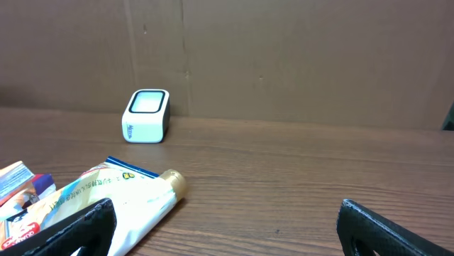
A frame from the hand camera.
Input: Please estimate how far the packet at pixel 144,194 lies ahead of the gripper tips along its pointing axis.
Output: 16.6 cm.
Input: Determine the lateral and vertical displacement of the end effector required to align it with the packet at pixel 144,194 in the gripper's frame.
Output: Left by 10.7 cm, then down by 13.5 cm.
